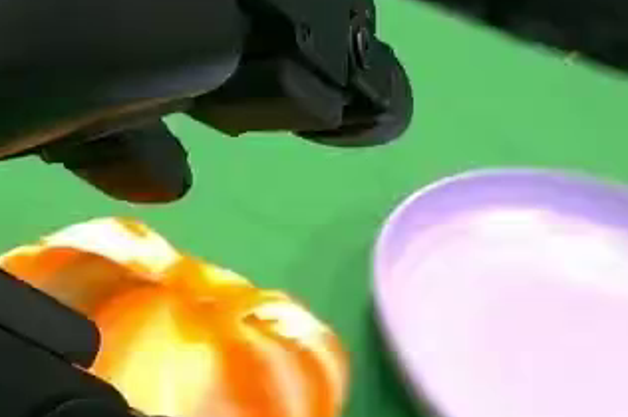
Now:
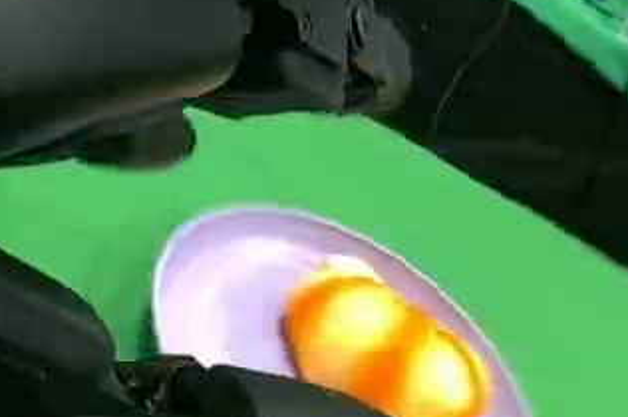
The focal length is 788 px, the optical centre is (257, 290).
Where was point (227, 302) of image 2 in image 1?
[459, 278]
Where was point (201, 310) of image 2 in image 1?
[428, 288]
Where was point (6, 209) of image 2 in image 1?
[207, 203]
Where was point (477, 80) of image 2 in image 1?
out of view
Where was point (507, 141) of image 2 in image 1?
out of view
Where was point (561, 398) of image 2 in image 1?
out of view
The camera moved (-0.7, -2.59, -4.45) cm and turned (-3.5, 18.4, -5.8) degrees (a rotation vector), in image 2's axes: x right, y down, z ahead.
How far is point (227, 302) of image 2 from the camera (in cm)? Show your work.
In image 1: (459, 278)
Lens distortion: small
Corrected for the turn = (459, 278) rotated by (3.5, -18.4, 5.8) degrees = (205, 238)
Disparity in y = 238 − 302 = -64 px
Pixels from centre = 238 − 290 = -52 px
Depth = (focal length × move down − pixels from centre × move ahead) ÷ disparity = (788 × (-2.59) − (-52) × (-4.45)) ÷ (-64) = (-2040.92 − 231.4) ÷ (-64) = -2272.32 ÷ (-64) = 35.5 cm
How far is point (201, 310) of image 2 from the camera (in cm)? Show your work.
In image 1: (428, 288)
Lens distortion: small
Corrected for the turn = (428, 288) rotated by (3.5, -18.4, 5.8) degrees = (174, 244)
Disparity in y = 244 − 310 = -66 px
Pixels from centre = 244 − 290 = -46 px
Depth = (focal length × move down − pixels from centre × move ahead) ÷ disparity = (788 × (-2.59) − (-46) × (-4.45)) ÷ (-66) = (-2040.92 − 204.7) ÷ (-66) = -2245.62 ÷ (-66) = 34.0 cm
